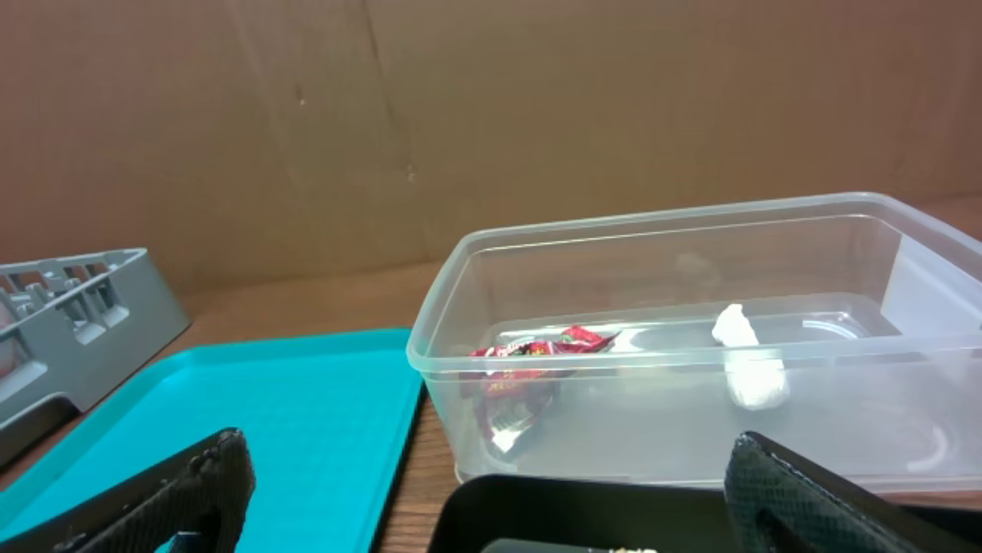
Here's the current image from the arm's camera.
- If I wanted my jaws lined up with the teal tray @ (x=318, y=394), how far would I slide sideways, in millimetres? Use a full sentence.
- To line the gripper up with the teal tray @ (x=318, y=394), it needs to move 147 millimetres left.
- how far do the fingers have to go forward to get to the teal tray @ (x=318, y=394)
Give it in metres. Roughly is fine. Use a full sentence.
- Along the tool axis, the teal tray @ (x=318, y=394) sits beyond the tool tip by 0.28 metres.
